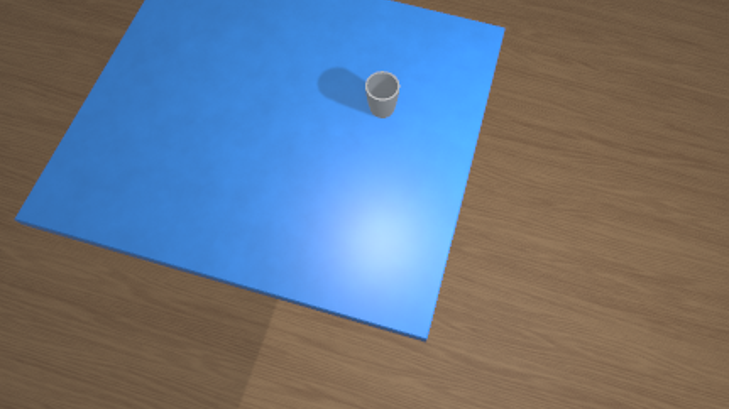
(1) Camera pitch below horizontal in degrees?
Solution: 69°
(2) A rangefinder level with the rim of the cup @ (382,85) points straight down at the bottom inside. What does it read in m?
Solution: 0.078 meters
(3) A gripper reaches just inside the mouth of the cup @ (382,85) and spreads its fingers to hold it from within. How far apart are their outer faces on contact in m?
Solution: 0.057 meters
